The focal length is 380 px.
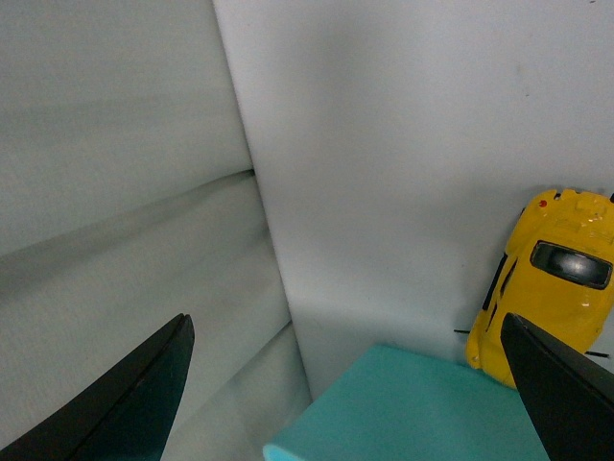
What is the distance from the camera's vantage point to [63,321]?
0.554 feet

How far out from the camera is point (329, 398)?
221 mm

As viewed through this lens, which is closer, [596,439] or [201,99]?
[596,439]

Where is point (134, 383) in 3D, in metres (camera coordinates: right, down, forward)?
(-0.033, 0.028, 0.072)

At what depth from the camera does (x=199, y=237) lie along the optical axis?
0.235 metres

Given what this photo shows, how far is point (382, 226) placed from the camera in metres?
0.233

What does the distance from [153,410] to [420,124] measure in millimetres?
176

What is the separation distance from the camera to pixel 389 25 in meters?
0.188

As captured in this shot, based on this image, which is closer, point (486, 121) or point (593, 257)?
point (593, 257)

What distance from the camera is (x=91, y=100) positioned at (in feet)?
0.558

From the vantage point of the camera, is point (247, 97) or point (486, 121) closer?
point (486, 121)

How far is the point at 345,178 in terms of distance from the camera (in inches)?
9.24

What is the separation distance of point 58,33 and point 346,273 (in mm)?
200

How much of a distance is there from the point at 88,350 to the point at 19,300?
3.8 cm

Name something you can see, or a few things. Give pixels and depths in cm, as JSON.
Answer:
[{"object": "yellow beetle toy", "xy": [556, 279], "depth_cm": 15.2}]

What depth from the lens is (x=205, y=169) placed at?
235 millimetres

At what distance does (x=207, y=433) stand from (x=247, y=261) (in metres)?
0.115

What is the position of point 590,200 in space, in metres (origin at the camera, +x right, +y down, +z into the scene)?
(0.116, -0.015, 0.156)
